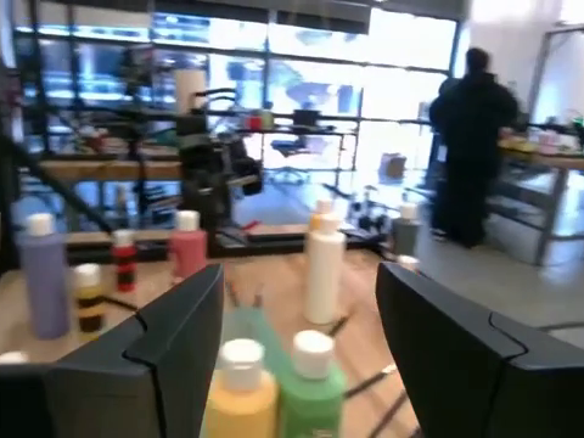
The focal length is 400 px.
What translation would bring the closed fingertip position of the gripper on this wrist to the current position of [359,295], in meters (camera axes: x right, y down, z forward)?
(0.112, 0.115, 0.592)

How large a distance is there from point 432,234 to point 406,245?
10.962ft

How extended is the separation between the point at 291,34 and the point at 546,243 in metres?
3.348

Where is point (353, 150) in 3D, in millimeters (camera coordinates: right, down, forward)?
(770, -875, 5070)

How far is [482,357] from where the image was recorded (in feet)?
0.217

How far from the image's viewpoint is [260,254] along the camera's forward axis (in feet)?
2.748

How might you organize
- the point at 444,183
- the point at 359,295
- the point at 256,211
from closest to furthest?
the point at 359,295 < the point at 444,183 < the point at 256,211

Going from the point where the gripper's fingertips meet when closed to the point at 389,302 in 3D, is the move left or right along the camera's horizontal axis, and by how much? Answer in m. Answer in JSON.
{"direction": "right", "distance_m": 0.020}

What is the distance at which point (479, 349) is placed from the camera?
67mm

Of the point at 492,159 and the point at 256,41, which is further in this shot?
the point at 256,41

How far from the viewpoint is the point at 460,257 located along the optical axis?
3288 mm

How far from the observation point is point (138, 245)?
2.479 ft

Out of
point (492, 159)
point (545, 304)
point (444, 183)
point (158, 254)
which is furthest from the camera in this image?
point (444, 183)

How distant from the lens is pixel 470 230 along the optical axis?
11.459ft

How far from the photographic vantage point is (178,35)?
4.175 metres

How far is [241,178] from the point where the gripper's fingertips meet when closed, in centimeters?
53.8

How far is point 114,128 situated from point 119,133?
54 mm

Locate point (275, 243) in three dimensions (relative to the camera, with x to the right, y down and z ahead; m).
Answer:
(-0.037, 0.053, 0.857)

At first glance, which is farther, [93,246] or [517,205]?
[517,205]

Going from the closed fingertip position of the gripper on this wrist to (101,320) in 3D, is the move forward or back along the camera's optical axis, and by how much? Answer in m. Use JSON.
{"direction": "forward", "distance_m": 0.405}

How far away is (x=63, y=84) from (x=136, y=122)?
3.882ft

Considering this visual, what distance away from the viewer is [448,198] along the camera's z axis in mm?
3502

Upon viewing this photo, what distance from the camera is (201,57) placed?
4324 millimetres

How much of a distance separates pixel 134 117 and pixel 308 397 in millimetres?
1797

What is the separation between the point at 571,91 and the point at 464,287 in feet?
10.071

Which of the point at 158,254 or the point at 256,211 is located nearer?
the point at 158,254

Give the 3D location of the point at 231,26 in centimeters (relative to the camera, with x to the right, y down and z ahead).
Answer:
(-66.9, -212.6, 429.3)
